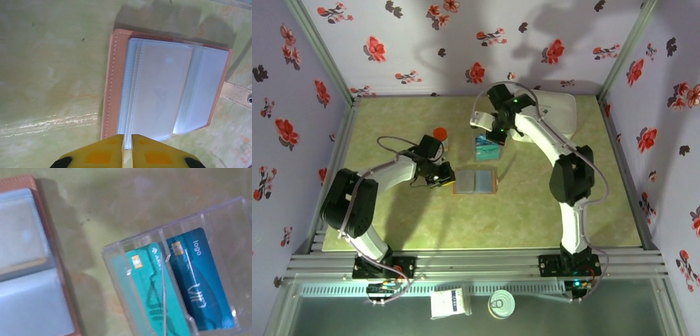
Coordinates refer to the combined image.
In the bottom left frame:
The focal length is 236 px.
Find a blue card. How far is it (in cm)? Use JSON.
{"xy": [201, 278], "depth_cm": 19.1}
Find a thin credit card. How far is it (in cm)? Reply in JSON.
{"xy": [153, 290], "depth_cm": 20.0}
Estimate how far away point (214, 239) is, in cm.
24.1
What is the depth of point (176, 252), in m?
0.196
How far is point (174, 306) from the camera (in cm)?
19.4
